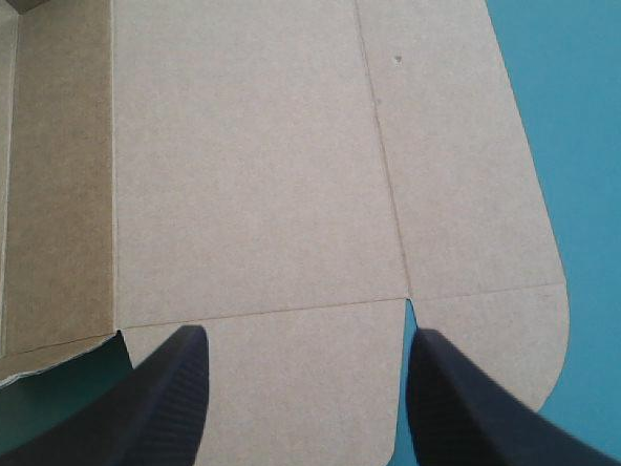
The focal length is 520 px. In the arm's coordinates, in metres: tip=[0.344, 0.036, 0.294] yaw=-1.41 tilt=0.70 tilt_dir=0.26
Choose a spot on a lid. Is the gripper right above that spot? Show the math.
Lid: at (252, 178)
Going straight down, the gripper lands at: (328, 391)
Offset right in the picture: about -0.054 m
Offset up in the picture: about 0.141 m
Picture right, in the arm's axes = (cos(yaw), sin(yaw)) = (cos(-1.41), sin(-1.41)) = (0.160, -0.987)
Picture up, in the arm's axes = (-sin(yaw), cos(yaw)) = (0.987, 0.160)
Move = offset right * picture right + offset up * picture up = -0.054 * (0.160, -0.987) + 0.141 * (0.987, 0.160) = (0.131, 0.076) m
Target = tip + move = (0.344, 0.036) + (0.131, 0.076) = (0.475, 0.112) m
Length of the move = sqrt(0.131^2 + 0.076^2) = 0.151 m
Lined up (within 0.02 m)? 0.151 >= 0.02, so no
